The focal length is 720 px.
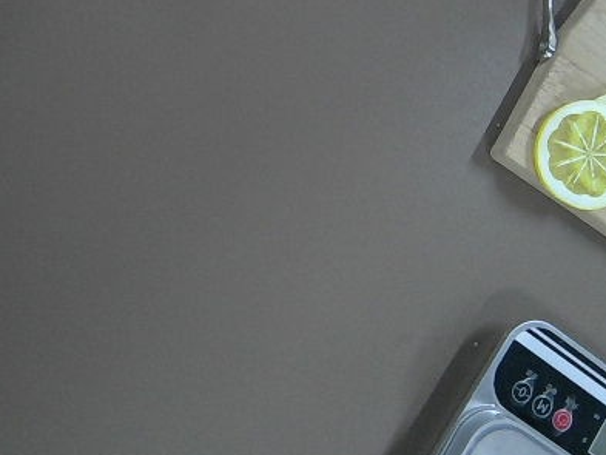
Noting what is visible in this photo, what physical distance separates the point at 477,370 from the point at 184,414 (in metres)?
0.159

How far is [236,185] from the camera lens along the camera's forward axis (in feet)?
1.185

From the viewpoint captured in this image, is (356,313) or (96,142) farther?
(356,313)

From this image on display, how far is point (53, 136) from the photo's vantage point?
33.8 centimetres

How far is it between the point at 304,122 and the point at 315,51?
3.7 centimetres

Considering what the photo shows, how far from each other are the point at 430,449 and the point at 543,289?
4.28 inches

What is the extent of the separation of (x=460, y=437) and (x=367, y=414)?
48 mm

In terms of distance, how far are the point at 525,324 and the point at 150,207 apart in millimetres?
204

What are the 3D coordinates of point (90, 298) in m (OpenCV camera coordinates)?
(-0.103, 0.034, 0.345)

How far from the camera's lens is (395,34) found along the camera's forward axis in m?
0.380

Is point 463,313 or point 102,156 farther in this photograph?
point 463,313

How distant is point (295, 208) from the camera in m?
0.370

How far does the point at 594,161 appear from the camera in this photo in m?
0.386

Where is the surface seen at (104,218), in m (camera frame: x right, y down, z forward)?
(-0.096, -0.004, 0.345)

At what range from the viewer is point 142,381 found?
1.158ft

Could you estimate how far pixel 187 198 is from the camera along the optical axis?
355mm

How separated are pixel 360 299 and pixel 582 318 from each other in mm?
134

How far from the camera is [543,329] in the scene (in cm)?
38.7

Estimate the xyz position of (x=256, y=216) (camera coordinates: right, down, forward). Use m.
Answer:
(-0.024, -0.006, 0.365)

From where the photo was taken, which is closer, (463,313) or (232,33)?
(232,33)

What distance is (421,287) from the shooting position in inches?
15.32
